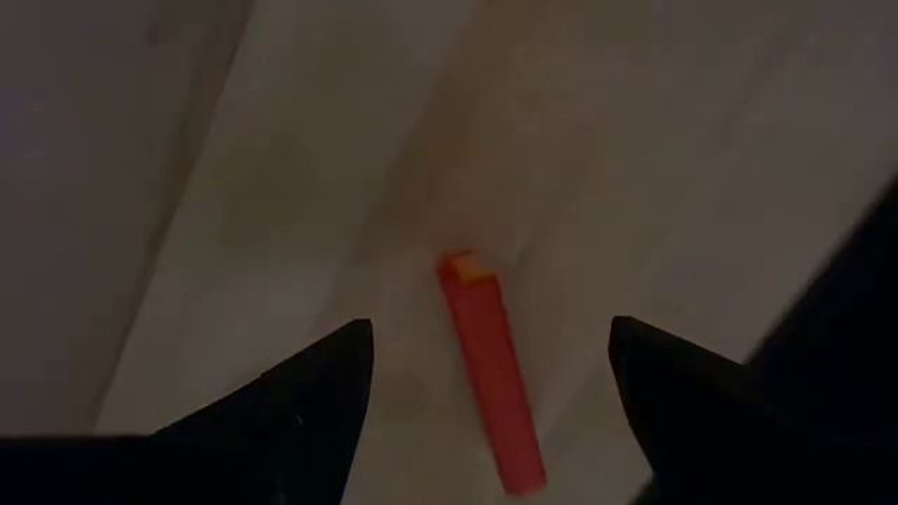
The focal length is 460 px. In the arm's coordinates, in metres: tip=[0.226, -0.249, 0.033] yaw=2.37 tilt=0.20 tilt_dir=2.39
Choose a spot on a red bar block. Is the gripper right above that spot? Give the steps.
Red bar block: at (493, 376)
Spot straight below the gripper: (485, 320)
Gap right in the picture ≈ 0.003 m
Gap up in the picture ≈ -0.017 m
Picture right, in the arm's axes = (cos(yaw), sin(yaw)) = (cos(2.37), sin(2.37)) = (-0.717, 0.697)
Picture up, in the arm's axes = (-sin(yaw), cos(yaw)) = (-0.697, -0.717)
Move = gap right × picture right + gap up × picture up = 0.003 × (-0.717, 0.697) + (-0.017) × (-0.697, -0.717) = (0.010, 0.014) m
New position = tip + move = (0.226, -0.249) + (0.010, 0.014) = (0.236, -0.235) m
Length of the move = √(0.010² + 0.014²) = 0.017 m
Lined up (within 0.02 m)? 0.017 < 0.02, so yes
